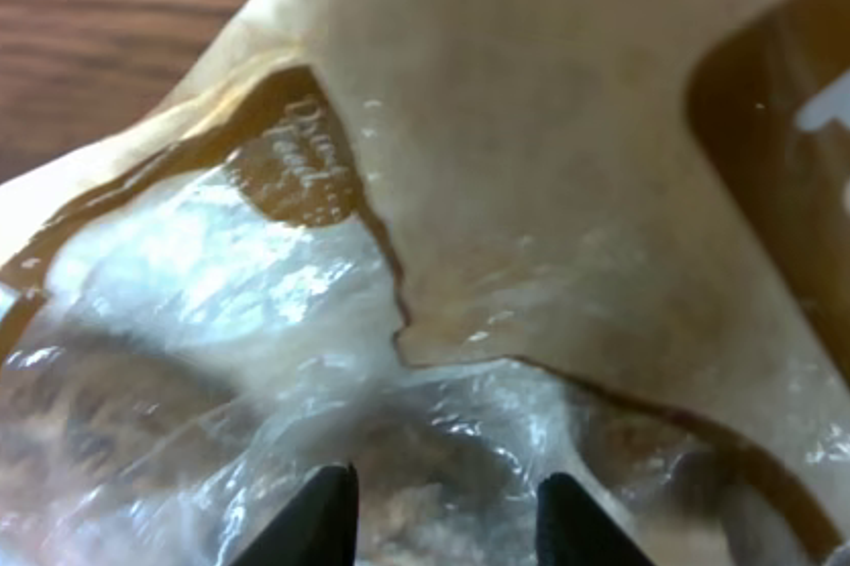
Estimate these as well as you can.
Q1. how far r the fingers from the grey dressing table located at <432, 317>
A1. Not in this picture.

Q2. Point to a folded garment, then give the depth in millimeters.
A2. No folded garment in view.

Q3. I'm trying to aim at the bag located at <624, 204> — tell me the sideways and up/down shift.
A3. Right: 24 millimetres, up: 41 millimetres.

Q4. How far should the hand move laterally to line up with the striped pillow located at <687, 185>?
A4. No striped pillow visible.

